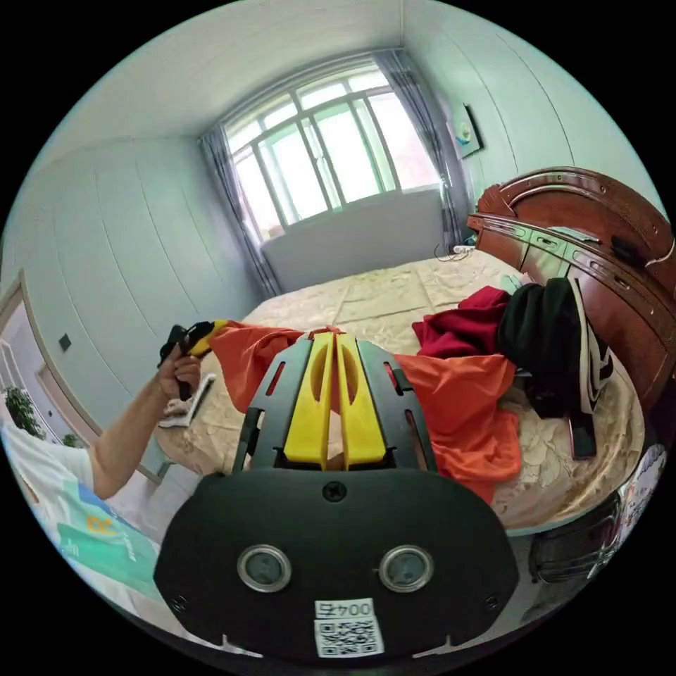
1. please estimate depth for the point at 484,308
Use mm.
approx. 517 mm
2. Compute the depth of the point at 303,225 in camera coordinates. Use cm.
approx. 238.9 cm
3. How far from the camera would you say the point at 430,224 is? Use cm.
approx. 190.8 cm
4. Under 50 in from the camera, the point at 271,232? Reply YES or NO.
NO
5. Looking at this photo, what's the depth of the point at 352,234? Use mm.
approx. 2233 mm
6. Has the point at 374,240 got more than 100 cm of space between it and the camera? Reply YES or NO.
YES
